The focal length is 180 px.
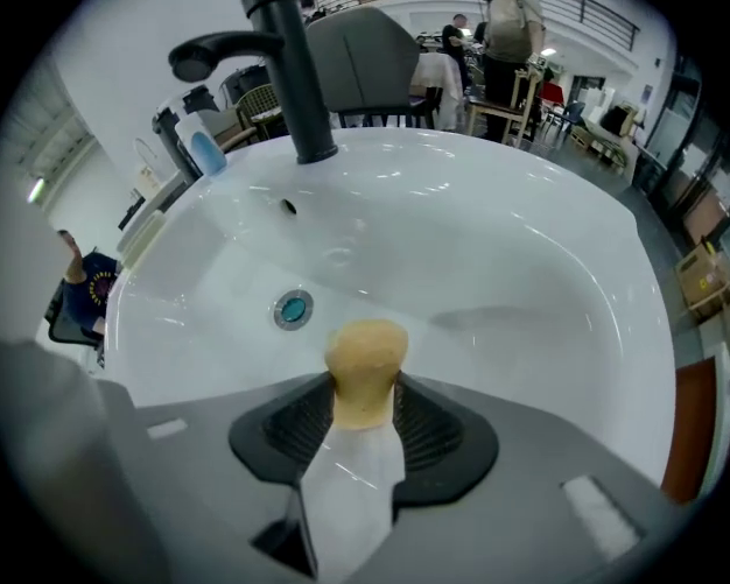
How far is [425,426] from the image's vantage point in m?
0.069

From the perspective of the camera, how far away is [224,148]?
696mm

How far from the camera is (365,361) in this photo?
0.096 meters

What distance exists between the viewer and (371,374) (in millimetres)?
96

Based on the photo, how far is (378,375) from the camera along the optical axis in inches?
3.79

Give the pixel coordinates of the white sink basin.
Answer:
(512, 276)

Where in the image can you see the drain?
(294,308)
